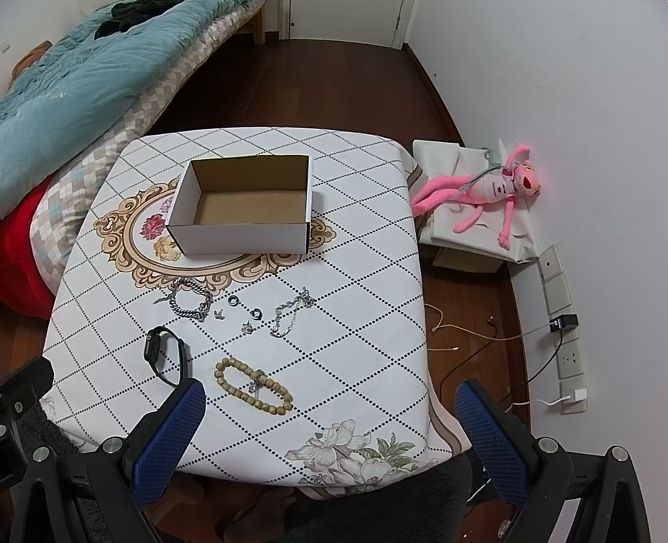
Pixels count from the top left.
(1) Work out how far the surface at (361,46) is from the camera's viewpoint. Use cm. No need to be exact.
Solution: From the viewpoint of this photo, the surface at (361,46) is 177 centimeters away.
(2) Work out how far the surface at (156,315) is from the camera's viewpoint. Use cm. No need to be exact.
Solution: From the viewpoint of this photo, the surface at (156,315) is 34 centimeters away.
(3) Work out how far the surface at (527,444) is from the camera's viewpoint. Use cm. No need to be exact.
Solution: From the viewpoint of this photo, the surface at (527,444) is 6 centimeters away.
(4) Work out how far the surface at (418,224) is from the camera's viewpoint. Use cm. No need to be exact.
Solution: From the viewpoint of this photo, the surface at (418,224) is 78 centimeters away.
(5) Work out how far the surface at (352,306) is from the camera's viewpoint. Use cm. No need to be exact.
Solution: From the viewpoint of this photo, the surface at (352,306) is 37 centimeters away.
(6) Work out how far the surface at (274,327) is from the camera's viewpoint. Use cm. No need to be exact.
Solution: From the viewpoint of this photo, the surface at (274,327) is 34 centimeters away.
